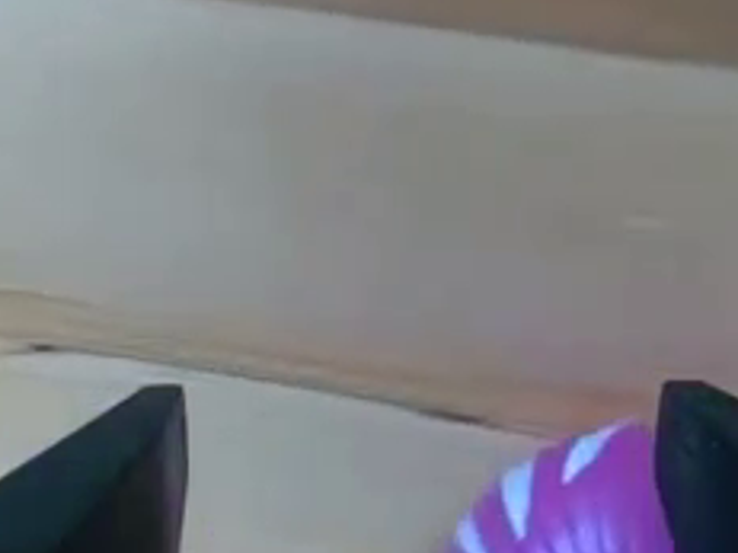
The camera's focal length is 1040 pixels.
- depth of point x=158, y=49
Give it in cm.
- 12.4 centimetres.
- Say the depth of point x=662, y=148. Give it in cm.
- 12.1 centimetres.
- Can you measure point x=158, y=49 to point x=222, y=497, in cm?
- 6.8 centimetres.
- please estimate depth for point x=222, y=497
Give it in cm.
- 15.5 centimetres.
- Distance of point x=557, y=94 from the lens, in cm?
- 12.0 centimetres.
